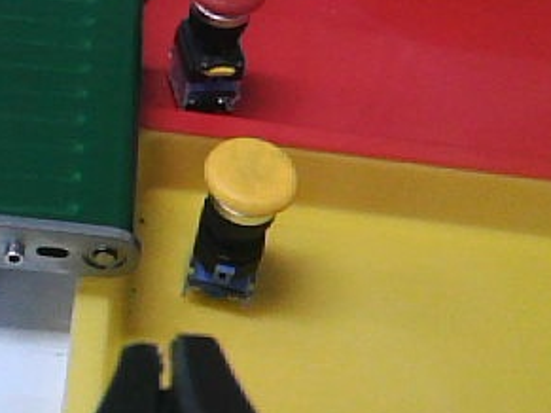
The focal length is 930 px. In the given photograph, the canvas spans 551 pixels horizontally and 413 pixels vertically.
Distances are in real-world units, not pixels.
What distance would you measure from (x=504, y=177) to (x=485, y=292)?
5.6 cm

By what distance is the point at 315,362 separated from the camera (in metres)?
0.409

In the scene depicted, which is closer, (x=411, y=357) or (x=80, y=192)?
(x=80, y=192)

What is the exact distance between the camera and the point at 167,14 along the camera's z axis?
522mm

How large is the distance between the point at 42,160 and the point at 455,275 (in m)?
0.209

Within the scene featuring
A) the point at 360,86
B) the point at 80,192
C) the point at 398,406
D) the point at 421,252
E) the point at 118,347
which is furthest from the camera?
the point at 360,86

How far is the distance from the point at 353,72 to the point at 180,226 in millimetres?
153

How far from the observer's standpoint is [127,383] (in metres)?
0.101

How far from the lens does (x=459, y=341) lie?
435 mm

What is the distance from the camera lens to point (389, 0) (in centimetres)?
57.6

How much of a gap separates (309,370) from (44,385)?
112mm

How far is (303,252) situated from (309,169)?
40 millimetres

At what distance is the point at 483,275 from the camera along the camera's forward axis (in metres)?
0.461

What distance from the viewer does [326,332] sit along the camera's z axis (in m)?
0.420

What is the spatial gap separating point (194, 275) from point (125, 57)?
9.9cm

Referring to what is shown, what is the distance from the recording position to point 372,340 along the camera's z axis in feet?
1.389

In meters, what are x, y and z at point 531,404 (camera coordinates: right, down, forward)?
(0.108, 0.084, 0.423)

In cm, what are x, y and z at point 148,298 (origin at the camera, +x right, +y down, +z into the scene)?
(-5.6, 4.0, 40.8)

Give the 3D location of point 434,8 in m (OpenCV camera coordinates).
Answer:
(0.097, -0.121, 0.581)

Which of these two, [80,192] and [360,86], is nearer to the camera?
[80,192]

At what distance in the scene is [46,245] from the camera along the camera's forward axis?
34.0 cm

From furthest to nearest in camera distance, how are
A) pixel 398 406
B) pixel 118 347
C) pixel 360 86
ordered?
pixel 360 86 > pixel 398 406 > pixel 118 347

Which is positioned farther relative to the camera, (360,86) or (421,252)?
(360,86)
